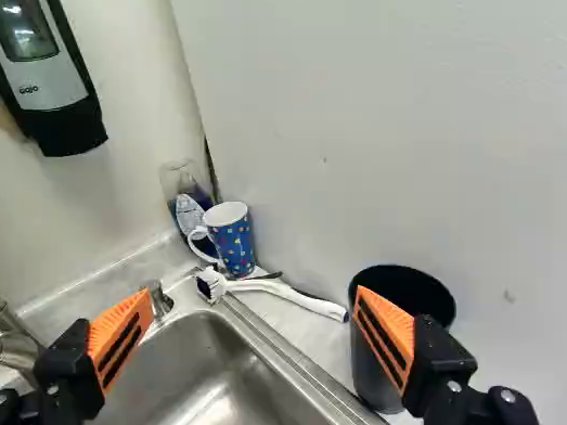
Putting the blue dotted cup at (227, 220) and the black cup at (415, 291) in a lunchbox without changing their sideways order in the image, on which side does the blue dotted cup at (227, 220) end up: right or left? left
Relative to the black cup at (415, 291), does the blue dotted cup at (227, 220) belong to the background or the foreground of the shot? the background
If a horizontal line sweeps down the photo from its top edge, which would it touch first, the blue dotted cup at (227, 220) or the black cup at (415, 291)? the blue dotted cup
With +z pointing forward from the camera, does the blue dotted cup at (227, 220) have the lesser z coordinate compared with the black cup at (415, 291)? no
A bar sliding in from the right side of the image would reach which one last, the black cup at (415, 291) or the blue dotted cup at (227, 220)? the blue dotted cup
